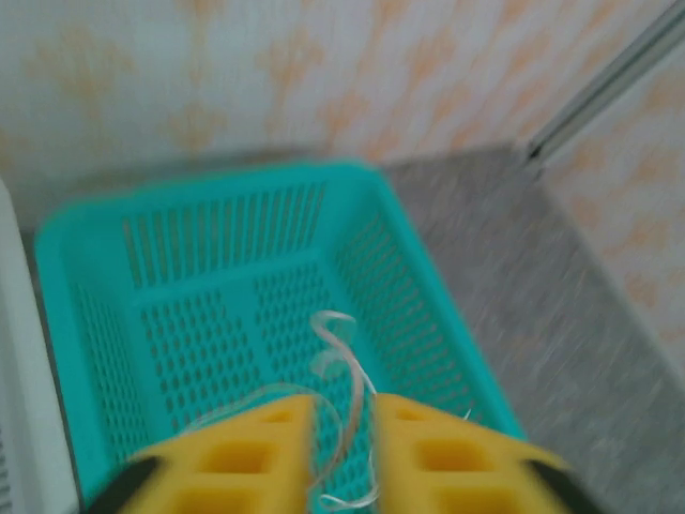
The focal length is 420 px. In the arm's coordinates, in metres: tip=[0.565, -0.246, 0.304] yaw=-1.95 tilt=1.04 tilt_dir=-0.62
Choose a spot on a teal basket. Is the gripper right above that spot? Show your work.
Teal basket: pixel (215, 229)
Spot straight below the gripper: (212, 480)
Offset right in the image: about -0.031 m
Offset up in the image: about 0.177 m
Image right, in the arm's axes = (cos(yaw), sin(yaw)) = (cos(-1.95), sin(-1.95)) = (-0.370, -0.929)
Image up, in the arm's axes = (-sin(yaw), cos(yaw)) = (0.929, -0.370)
Move = offset right * image right + offset up * image up = -0.031 * (-0.370, -0.929) + 0.177 * (0.929, -0.370) = (0.176, -0.037) m
Goal = tip + move = (0.565, -0.246) + (0.176, -0.037) = (0.741, -0.283) m
Distance to move = sqrt(0.176^2 + (-0.037)^2) = 0.180 m
Lined up (within 0.02 m)? 0.180 >= 0.02, so no
